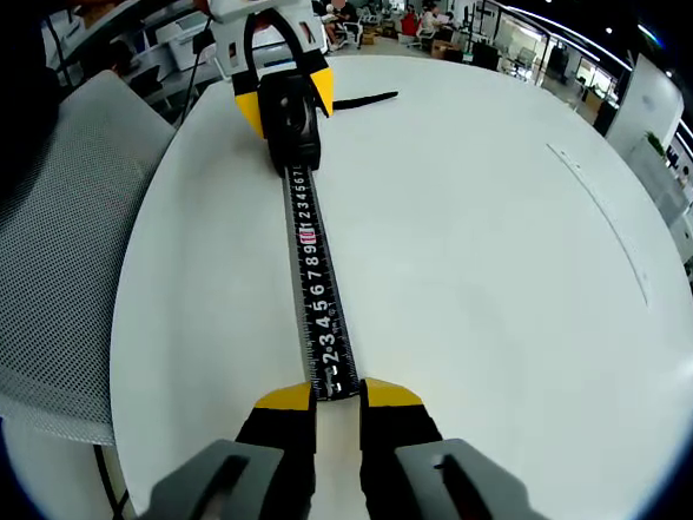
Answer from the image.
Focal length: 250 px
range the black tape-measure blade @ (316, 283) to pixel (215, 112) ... 36.0 centimeters
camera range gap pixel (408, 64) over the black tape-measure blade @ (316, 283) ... 29.3 centimeters
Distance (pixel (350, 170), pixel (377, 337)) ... 14.6 centimeters
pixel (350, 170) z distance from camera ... 21.2 centimeters
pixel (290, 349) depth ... 13.4 centimeters
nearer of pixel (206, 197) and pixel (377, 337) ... Pixel (377, 337)
